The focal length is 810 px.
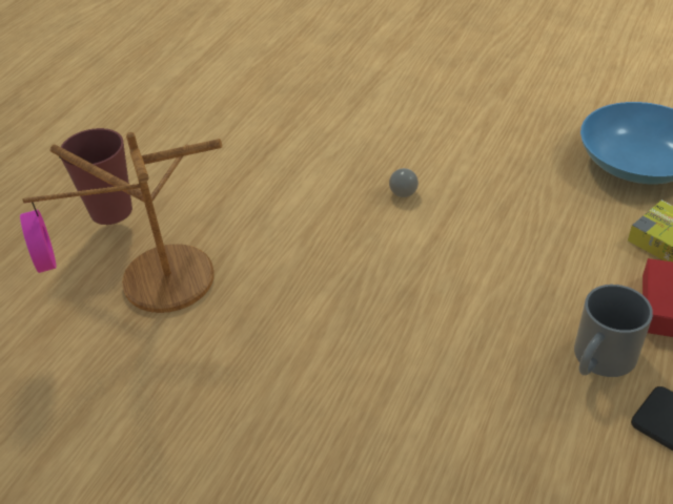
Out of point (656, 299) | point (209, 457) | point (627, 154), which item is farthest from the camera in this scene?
point (627, 154)

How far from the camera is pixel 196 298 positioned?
3.455 feet

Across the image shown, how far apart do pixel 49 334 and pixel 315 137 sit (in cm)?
52.3

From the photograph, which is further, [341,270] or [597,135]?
[597,135]

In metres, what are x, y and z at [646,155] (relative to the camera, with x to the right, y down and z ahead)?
(0.469, -0.146, 1.232)

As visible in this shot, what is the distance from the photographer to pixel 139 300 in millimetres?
1047

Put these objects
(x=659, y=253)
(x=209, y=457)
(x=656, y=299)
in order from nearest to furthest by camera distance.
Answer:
(x=209, y=457)
(x=656, y=299)
(x=659, y=253)

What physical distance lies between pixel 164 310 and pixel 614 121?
74.4 centimetres

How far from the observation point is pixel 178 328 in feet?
3.38

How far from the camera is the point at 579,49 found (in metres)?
1.47

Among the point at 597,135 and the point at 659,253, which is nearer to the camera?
the point at 659,253

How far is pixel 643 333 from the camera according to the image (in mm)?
900

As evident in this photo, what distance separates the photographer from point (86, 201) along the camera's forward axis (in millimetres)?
1098

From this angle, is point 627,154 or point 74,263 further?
point 627,154

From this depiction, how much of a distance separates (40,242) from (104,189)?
0.10 m

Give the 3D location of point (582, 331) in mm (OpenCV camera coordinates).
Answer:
(282, 91, 936)

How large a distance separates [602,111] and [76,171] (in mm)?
782

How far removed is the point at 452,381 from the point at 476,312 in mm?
115

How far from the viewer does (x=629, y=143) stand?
1256 mm

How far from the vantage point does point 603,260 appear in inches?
42.55

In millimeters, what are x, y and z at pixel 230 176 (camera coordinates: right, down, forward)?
(-162, -115, 1248)

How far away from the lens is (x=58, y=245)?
3.783 feet

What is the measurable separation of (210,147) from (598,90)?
2.452 feet
